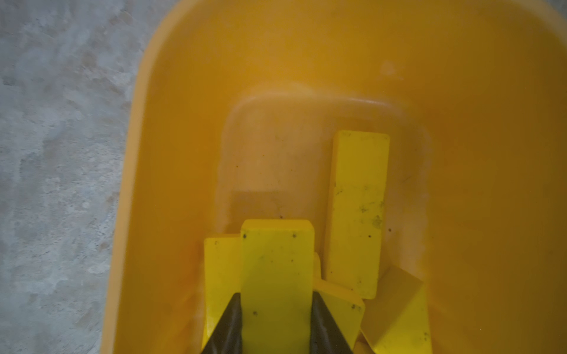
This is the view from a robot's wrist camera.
Not the length, the width: how wide is the yellow building block near column 359, row 165?

31 millimeters

For the log: distance between the yellow building block near column 359, row 165 and the orange-yellow plastic tub near column 258, row 75?

78 millimeters

What is the depth value of the yellow building block near column 359, row 165?

116 millimeters

